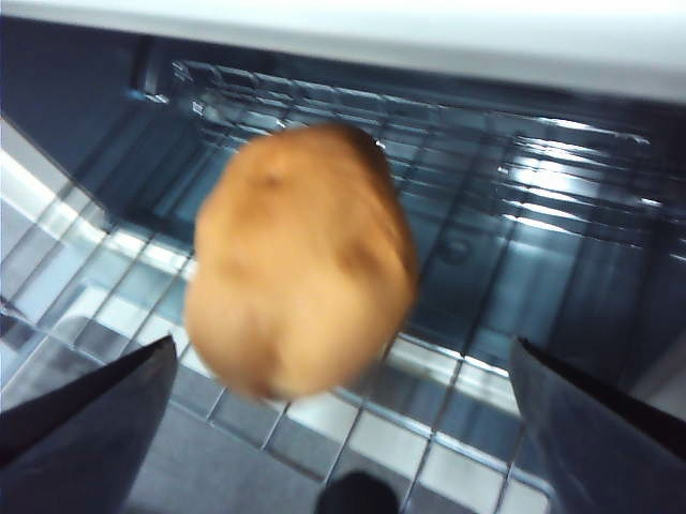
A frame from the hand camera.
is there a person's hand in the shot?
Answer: No, none visible.
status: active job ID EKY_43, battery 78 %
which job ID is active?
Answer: The active job ID is EKY_43.
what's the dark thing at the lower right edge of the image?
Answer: It looks like one of the gripper's fingers.
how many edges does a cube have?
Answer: A cube has 12 edges.
What's the length of the vector from the round orange-brown potato seen at (301, 269) to point (122, 88) in centimetres? No need to be exact. Leave out the unit.
Answer: 21
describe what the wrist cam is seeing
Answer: A blurry, lumpy orange-brown object that looks like a potato or bread roll is in front of metal wire racks, with dark gripper fingers at the lower left and right.
